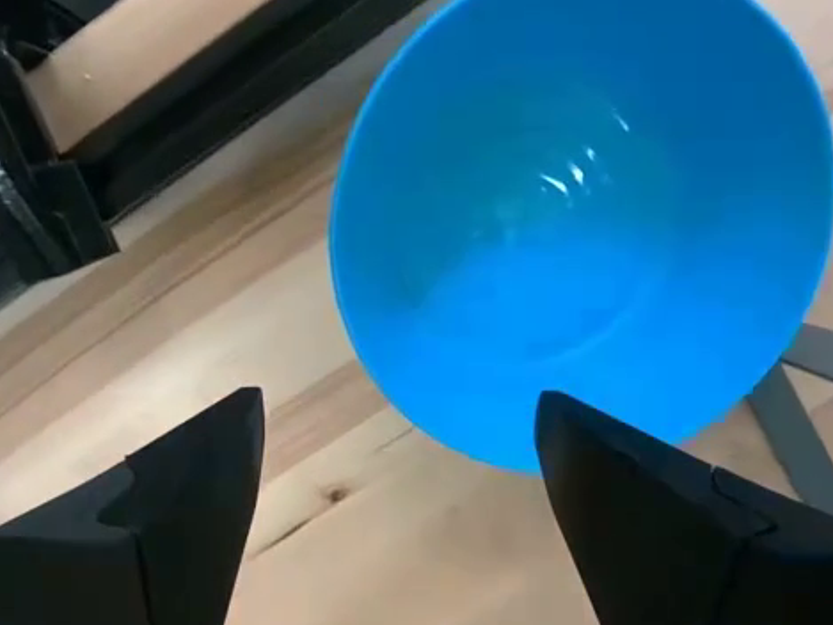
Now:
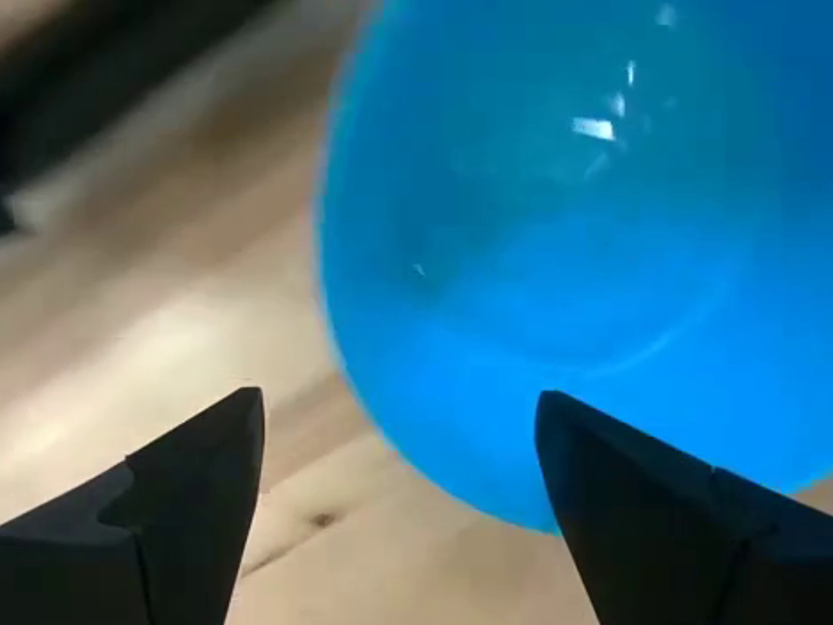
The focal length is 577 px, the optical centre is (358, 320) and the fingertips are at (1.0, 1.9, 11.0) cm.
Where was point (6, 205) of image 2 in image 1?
[111, 233]
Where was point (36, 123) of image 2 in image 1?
[129, 176]
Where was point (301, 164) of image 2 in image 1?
[316, 204]
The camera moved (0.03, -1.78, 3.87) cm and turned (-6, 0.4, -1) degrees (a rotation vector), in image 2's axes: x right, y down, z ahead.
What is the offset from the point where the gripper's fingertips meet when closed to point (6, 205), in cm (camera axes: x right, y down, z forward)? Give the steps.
In image 1: (111, 233)
Lens distortion: small
Without the rotation = (111, 233) rotated by (6, -0.4, 1) degrees = (103, 165)
Shift in x = 103 - 6 = 97 px
Pixels from centre = 103 - 358 = -255 px
Depth = (focal length * move right - pixels from centre * move ahead) / shift = (577 * 0.03 - (-255) * 3.87) / 97 = (17.31 - (-986.85)) / 97 = 1004.16 / 97 = 10.4 cm
Right of the camera = (x - centre x) * depth / focal length = (6 - 358) * 10.4 / 577 = -6.3 cm
Down from the camera = (y - centre y) * depth / focal length = (205 - 320) * 10.4 / 577 = -2.1 cm
From the fingertips = (right, down, depth) - fingertips = (-6.3, -2.1, 10.4) - (1.0, 1.9, 11.0) = (-7.3, -4.0, -0.6) cm
If I closed now, would that point be between the fingertips? no
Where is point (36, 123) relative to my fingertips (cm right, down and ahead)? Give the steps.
In image 1: (129, 176)
Lens distortion: small
Without the rotation = (129, 176) rotated by (6, -0.4, 1) degrees = (120, 105)
Shift in x = 120 - 36 = 84 px
Pixels from centre = 120 - 358 = -238 px
Depth = (focal length * move right - pixels from centre * move ahead) / shift = (577 * 0.03 - (-238) * 3.87) / 84 = (17.31 - (-921.06)) / 84 = 938.37 / 84 = 11.2 cm
Right of the camera = (x - centre x) * depth / focal length = (36 - 358) * 11.2 / 577 = -6.3 cm
Down from the camera = (y - centre y) * depth / focal length = (123 - 320) * 11.2 / 577 = -3.8 cm
From the fingertips = (right, down, depth) - fingertips = (-6.3, -3.8, 11.2) - (1.0, 1.9, 11.0) = (-7.3, -5.7, 0.2) cm
If I closed now, would that point be between the fingertips? no
